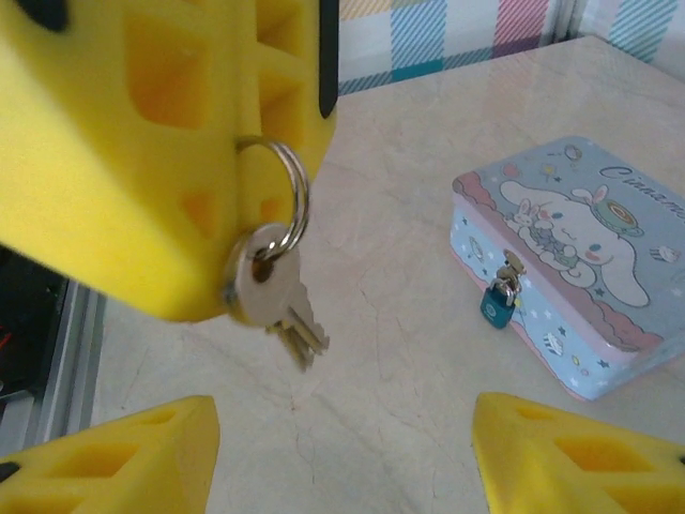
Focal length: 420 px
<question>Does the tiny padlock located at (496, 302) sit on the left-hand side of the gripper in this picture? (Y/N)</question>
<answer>N</answer>
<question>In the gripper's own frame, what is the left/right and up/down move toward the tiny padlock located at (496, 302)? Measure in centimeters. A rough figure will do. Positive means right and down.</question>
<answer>[12, 9]</answer>
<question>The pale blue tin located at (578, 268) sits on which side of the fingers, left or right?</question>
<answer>right</answer>
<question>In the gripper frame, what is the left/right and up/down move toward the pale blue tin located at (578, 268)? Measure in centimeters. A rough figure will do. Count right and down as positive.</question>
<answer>[15, 5]</answer>
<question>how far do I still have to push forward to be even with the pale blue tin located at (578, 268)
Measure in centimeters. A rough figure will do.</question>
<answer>17</answer>
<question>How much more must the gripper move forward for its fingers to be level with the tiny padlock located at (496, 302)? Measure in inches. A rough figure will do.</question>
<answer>8</answer>
